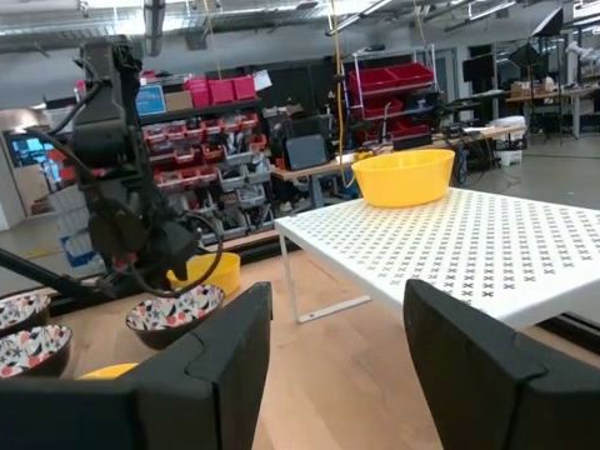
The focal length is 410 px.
Operator: Can you tell me the distance from the gripper's fingers to the yellow bowl at (403, 176)?
Robot: roughly 34.9 centimetres
